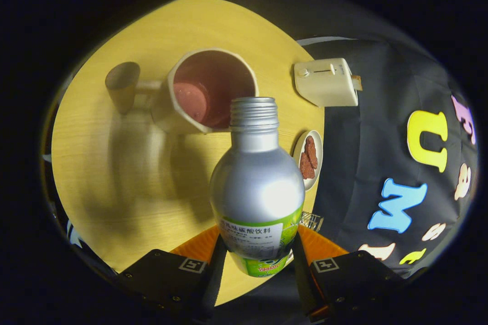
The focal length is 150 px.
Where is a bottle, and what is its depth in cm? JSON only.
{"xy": [256, 188], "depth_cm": 7.6}
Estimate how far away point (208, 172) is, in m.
0.234
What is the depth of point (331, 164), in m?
0.659
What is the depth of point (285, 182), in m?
0.081
